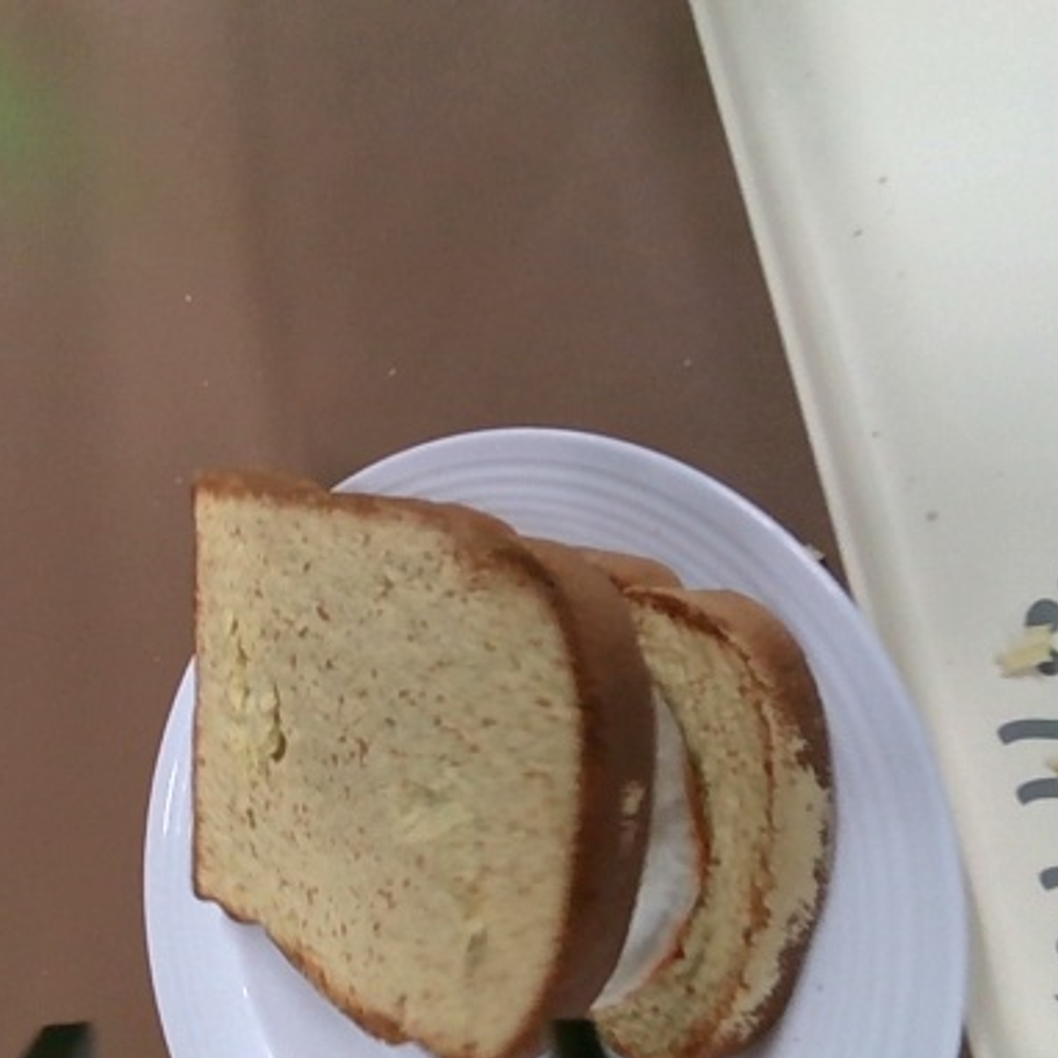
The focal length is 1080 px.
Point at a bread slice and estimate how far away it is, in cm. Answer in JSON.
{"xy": [425, 718], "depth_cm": 20.9}
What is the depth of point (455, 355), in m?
0.312
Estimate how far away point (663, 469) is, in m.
0.233
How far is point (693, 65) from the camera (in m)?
0.275
